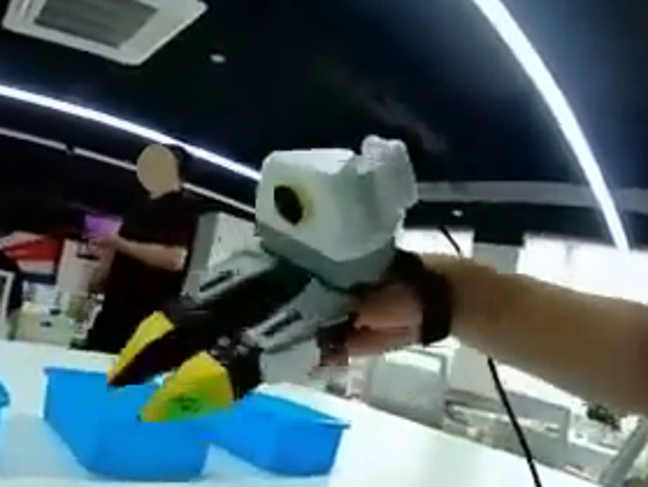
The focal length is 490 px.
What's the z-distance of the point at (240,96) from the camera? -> 3.55 metres
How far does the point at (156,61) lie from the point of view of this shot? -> 3.10 metres
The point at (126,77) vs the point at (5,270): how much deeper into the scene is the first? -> 0.96 metres
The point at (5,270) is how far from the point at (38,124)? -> 2.44 metres
